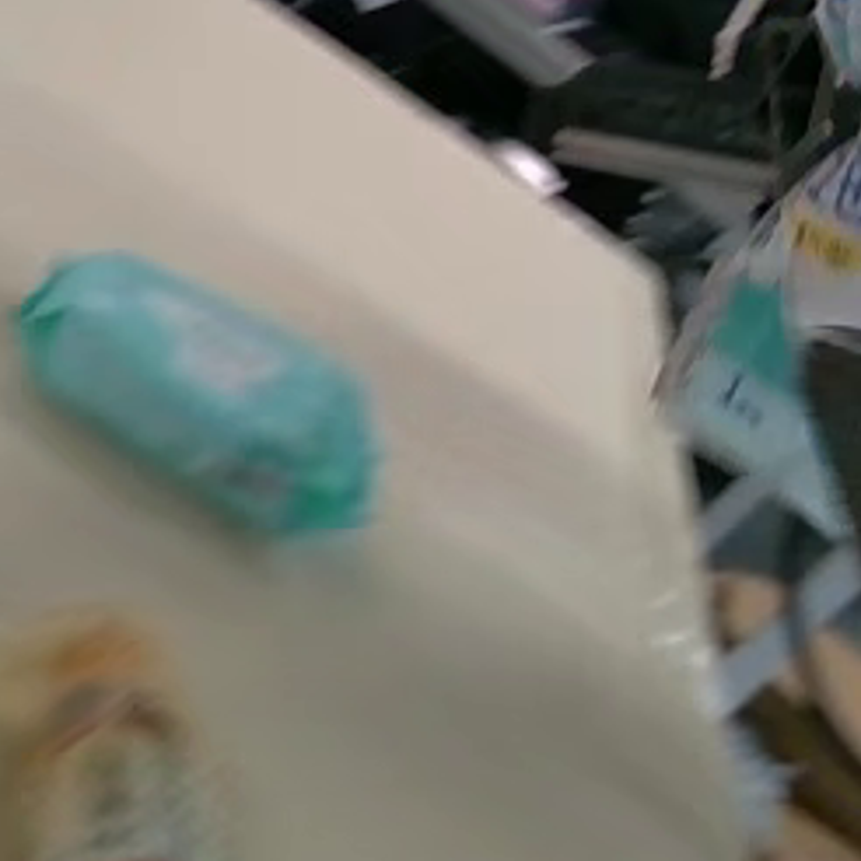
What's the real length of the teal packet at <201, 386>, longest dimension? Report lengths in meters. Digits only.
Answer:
0.088
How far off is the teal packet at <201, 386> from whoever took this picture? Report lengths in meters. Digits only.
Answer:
0.300
